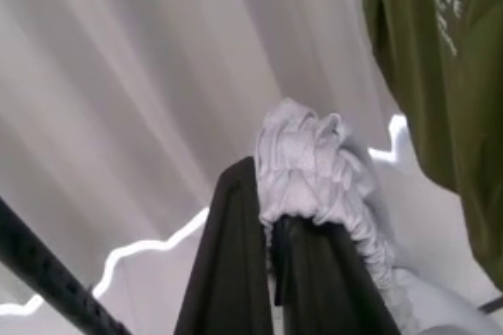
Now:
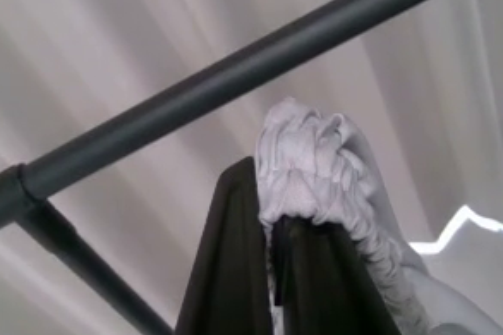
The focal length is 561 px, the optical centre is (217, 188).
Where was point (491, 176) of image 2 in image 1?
[360, 97]
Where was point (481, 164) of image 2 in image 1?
[352, 83]
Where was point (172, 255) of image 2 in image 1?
[30, 169]
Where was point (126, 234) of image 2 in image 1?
out of view
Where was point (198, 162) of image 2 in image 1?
[49, 57]
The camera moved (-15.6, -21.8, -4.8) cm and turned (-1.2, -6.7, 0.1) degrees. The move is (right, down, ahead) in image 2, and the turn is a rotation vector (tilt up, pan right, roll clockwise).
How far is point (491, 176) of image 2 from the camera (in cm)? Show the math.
Same point in image 1: (360, 97)
Lens distortion: small
With the camera's turn undone = (360, 97) rotated by (1.2, 6.7, -0.1) degrees = (433, 81)
Disparity in y = 81 - 176 = -95 px
Pixels from centre = 81 - 188 = -107 px
Depth = (focal length * move down - pixels from centre * move ahead) / disparity = (561 * (-21.8) - (-107) * (-4.8)) / (-95) = (-12229.8 - 513.6) / (-95) = -12743.4 / (-95) = 134.1 cm
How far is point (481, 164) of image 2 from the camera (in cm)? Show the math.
Same point in image 1: (352, 83)
Lens distortion: small
With the camera's turn undone = (352, 83) rotated by (1.2, 6.7, -0.1) degrees = (424, 66)
Disparity in y = 66 - 164 = -98 px
Pixels from centre = 66 - 188 = -122 px
Depth = (focal length * move down - pixels from centre * move ahead) / disparity = (561 * (-21.8) - (-122) * (-4.8)) / (-98) = (-12229.8 - 585.6) / (-98) = -12815.4 / (-98) = 130.8 cm
